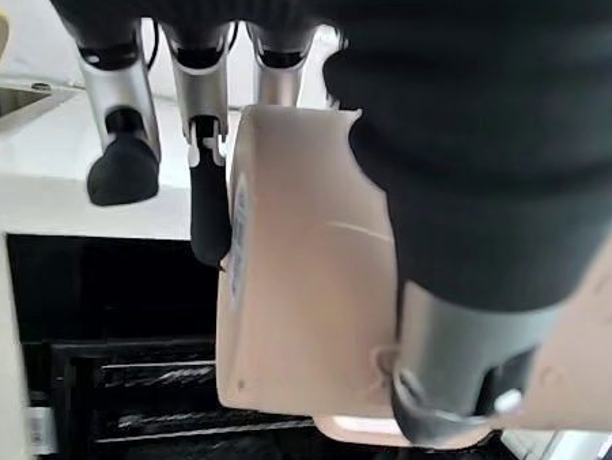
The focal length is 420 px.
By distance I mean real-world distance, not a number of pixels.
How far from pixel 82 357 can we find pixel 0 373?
0.232 feet

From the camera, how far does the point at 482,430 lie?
8.5 cm

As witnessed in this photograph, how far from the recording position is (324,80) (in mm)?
65

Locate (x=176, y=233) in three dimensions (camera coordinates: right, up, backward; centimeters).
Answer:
(-9.0, -0.2, -28.2)

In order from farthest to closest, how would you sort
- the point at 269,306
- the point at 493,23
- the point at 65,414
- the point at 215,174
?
the point at 65,414, the point at 215,174, the point at 269,306, the point at 493,23

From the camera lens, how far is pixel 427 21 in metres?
0.05

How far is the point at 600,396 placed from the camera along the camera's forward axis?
0.10 metres

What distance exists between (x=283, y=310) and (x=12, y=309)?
310 mm

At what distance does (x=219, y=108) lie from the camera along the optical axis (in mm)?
132

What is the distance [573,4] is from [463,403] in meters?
0.06

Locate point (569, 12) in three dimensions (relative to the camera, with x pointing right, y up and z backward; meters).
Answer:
(0.024, 0.020, -0.041)

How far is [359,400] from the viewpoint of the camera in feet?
0.31

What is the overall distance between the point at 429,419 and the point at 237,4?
0.265 ft

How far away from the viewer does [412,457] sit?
53.1cm

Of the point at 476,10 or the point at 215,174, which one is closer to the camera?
the point at 476,10

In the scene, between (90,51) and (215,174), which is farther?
(215,174)

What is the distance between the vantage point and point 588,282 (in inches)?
3.89

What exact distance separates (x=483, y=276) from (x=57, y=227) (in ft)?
0.88

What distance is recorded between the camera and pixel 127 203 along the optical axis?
11.7 cm

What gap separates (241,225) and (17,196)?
218 mm

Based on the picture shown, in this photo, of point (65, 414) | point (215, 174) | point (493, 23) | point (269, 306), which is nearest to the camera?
point (493, 23)

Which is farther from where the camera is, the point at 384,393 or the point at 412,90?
the point at 384,393

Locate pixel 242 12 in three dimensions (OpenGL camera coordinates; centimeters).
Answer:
(-1.1, 3.8, -7.4)
